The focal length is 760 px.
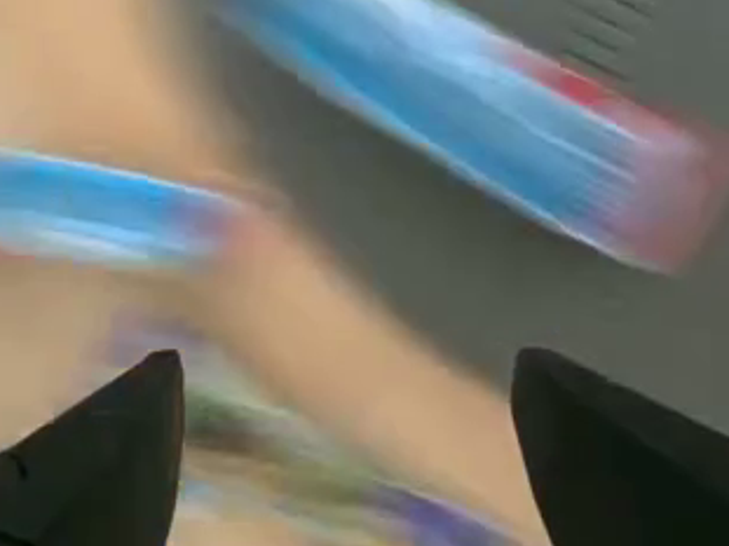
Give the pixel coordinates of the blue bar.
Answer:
[488,78]

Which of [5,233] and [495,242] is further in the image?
[5,233]

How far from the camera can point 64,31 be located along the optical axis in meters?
0.226

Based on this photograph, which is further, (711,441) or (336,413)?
(336,413)

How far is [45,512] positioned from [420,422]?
162mm

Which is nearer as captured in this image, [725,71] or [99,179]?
[725,71]

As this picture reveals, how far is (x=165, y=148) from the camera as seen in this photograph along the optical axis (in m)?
0.223

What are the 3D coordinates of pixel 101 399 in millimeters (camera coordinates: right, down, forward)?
(-30, 15, 86)

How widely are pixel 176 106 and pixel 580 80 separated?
0.111m

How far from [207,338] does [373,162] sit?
73 millimetres

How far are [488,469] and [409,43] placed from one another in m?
0.116

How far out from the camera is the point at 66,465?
0.226 ft

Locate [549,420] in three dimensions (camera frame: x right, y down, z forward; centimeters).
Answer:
(2.2, 1.8, 9.7)

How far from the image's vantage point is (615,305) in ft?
0.652

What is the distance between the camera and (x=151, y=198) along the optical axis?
226 millimetres

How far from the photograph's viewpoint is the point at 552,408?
9.6 cm

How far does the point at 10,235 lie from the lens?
23.9 cm

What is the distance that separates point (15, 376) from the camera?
9.67 inches
